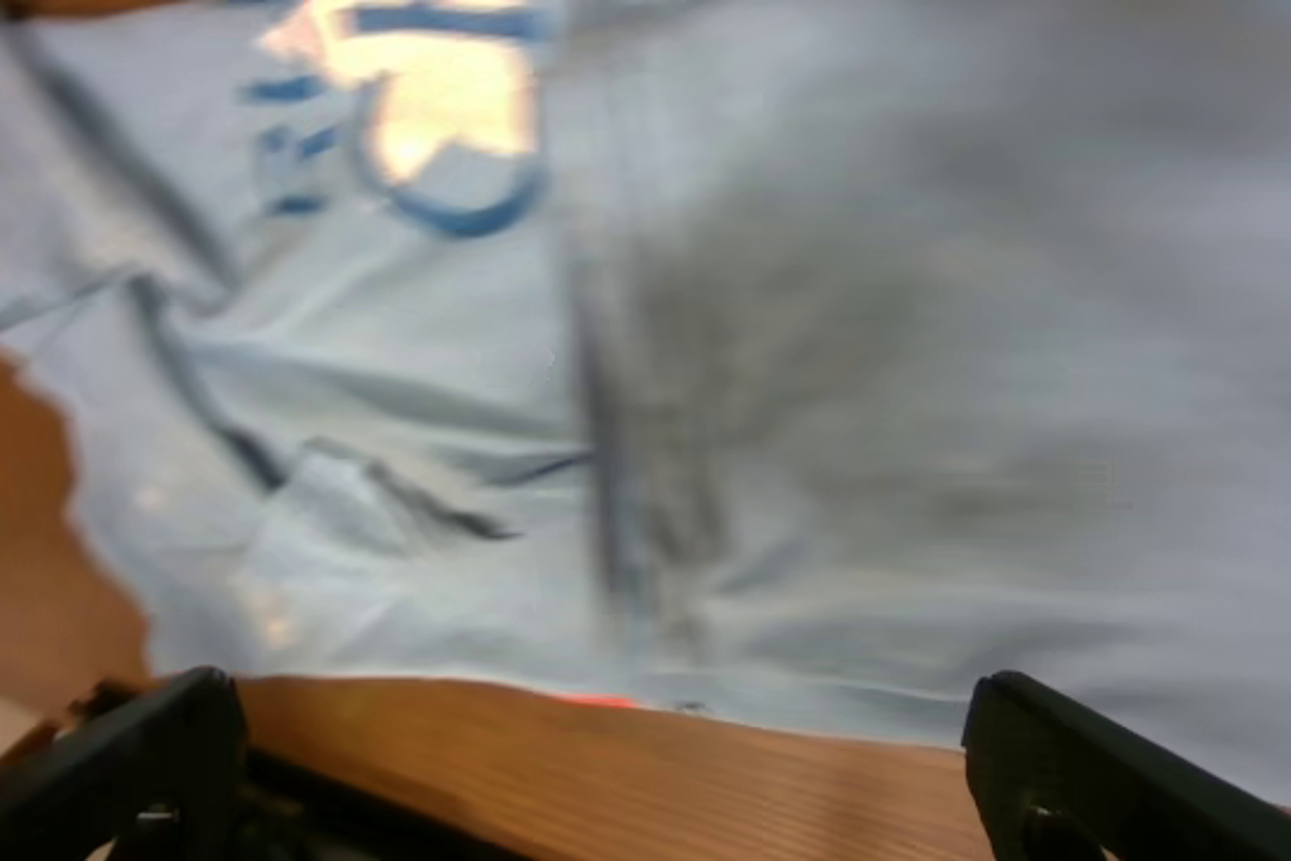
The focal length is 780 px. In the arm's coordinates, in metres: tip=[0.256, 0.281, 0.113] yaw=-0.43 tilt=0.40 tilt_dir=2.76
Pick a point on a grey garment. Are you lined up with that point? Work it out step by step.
Grey garment: at (974, 228)
Spot straight below the gripper: (793, 372)
Offset right in the picture ≈ 0.035 m
Offset up in the picture ≈ 0.039 m
Picture right, in the arm's axes = (cos(yaw), sin(yaw)) = (cos(-0.43), sin(-0.43)) = (0.909, -0.417)
Picture up, in the arm's axes = (-sin(yaw), cos(yaw)) = (0.417, 0.909)
Move = offset right * picture right + offset up * picture up = 0.035 * (0.909, -0.417) + 0.039 * (0.417, 0.909) = (0.048, 0.021) m
Goal = tip + move = (0.256, 0.281) + (0.048, 0.021) = (0.304, 0.302) m
Length of the move = sqrt(0.048^2 + 0.021^2) = 0.052 m
Lined up (within 0.02 m)? 0.052 >= 0.02, so no
